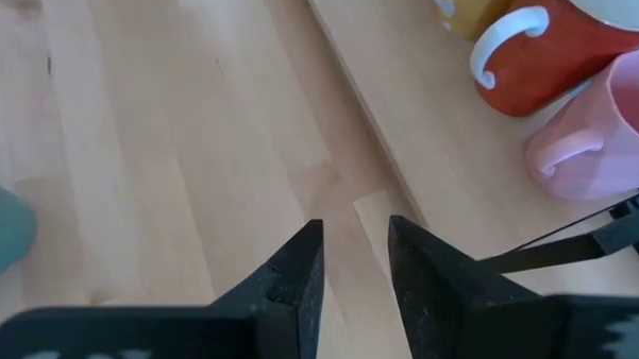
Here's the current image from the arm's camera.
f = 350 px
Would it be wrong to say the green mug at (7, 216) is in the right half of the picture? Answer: Yes
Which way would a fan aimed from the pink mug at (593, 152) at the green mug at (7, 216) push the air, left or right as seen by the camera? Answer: Left
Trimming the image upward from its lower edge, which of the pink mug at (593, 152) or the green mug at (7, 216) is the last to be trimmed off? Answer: The pink mug
